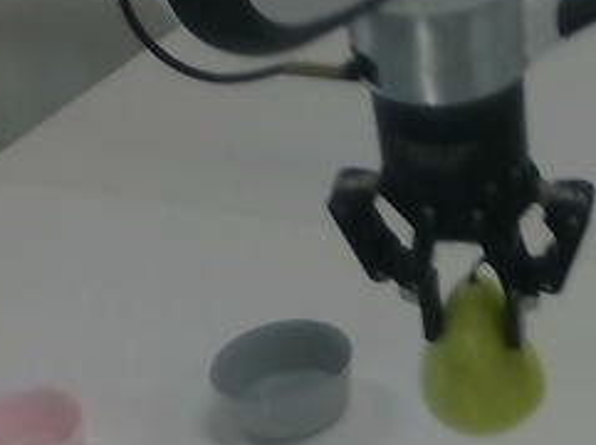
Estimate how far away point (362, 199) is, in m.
0.780
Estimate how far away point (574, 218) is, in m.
0.749
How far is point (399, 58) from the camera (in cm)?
66.9
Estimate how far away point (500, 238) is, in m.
0.763
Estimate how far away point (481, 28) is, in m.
0.659
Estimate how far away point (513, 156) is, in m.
0.726
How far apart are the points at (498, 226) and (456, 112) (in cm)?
8.4
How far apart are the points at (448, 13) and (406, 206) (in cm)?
14.2
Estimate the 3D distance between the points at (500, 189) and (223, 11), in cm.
20.8
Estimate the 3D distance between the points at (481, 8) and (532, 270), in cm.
17.7
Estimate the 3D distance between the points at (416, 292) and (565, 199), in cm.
10.5
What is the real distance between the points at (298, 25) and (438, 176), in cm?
14.3
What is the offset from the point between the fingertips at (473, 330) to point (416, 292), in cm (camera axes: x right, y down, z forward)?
-3.1, -2.0, -2.6
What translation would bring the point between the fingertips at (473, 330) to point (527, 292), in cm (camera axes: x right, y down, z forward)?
2.8, -2.0, -3.7
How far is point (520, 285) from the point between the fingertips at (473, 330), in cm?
5.8
